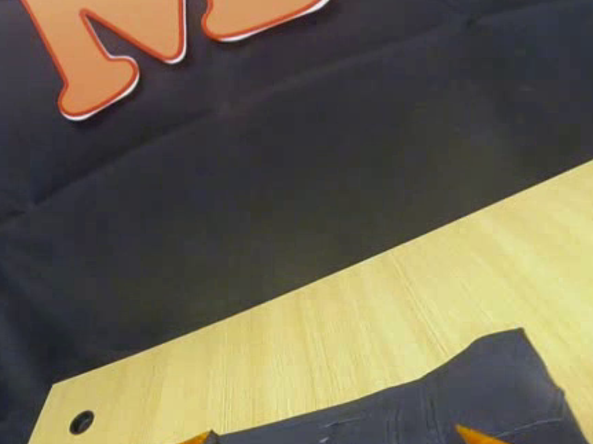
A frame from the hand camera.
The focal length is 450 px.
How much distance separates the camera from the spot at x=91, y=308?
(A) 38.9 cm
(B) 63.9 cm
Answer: (B)
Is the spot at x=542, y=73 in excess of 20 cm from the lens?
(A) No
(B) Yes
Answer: (B)
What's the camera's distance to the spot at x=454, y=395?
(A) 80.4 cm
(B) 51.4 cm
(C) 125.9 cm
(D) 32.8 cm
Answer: (D)
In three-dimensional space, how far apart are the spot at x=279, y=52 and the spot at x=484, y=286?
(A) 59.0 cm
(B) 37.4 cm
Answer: (B)
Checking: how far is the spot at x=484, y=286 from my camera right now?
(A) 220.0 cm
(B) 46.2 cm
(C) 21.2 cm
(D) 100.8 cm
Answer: (B)
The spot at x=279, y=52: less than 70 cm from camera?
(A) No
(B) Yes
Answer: (B)
